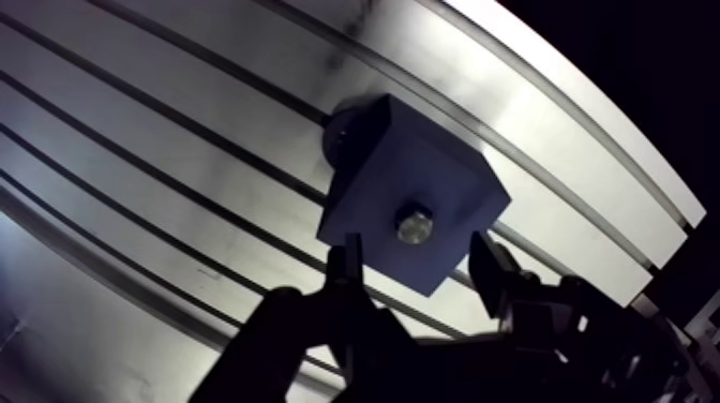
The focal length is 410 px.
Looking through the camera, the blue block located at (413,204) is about 203 millimeters away.
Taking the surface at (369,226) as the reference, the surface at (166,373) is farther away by 166 millimeters.
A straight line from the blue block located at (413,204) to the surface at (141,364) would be 348 millimeters long.
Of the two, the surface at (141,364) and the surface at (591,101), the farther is the surface at (141,364).
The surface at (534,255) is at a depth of 300 millimeters.
